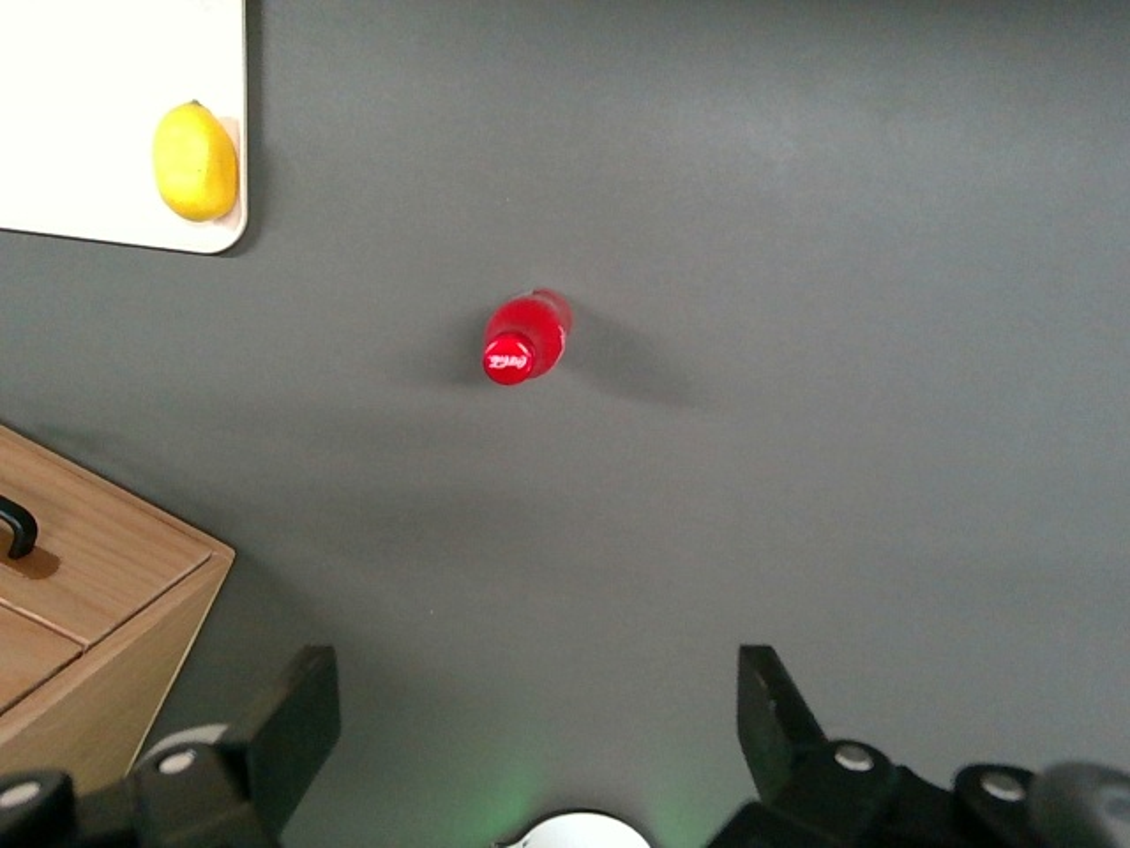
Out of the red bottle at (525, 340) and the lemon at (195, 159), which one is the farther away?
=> the lemon
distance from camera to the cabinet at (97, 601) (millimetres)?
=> 480 mm
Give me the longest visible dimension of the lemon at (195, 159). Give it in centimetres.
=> 8.2 cm
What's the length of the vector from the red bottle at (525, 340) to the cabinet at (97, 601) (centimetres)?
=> 37.2 cm
